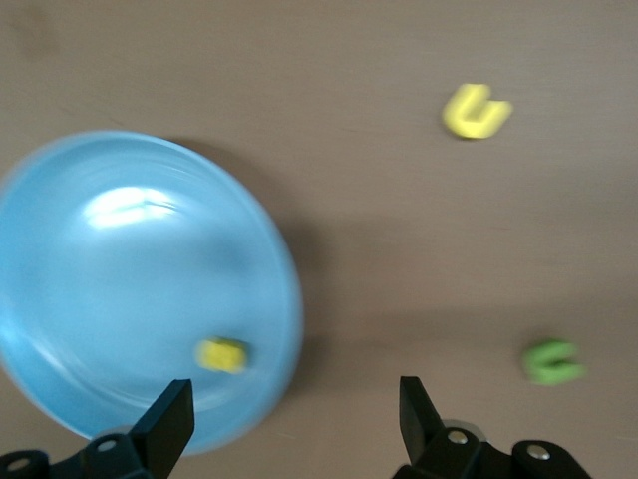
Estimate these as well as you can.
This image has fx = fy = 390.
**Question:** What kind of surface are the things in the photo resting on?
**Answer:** They are resting on a plain brownish-grey flat surface, likely a tabletop.

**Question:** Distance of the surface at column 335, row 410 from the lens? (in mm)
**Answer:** Approx. 251 mm

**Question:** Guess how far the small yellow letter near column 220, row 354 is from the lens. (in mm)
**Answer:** Approx. 238 mm

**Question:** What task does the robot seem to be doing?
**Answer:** It seems to be sorting or moving small colourful pieces, perhaps into or out of a dish.

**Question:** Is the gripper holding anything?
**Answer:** No, the gripper's jaws are open with nothing held between them.

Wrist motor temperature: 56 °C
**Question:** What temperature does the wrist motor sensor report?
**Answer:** The wrist motor sensor reports 56 °C.

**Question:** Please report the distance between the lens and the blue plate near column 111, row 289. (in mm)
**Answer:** Approx. 246 mm

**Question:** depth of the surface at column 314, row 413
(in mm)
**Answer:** Approx. 253 mm

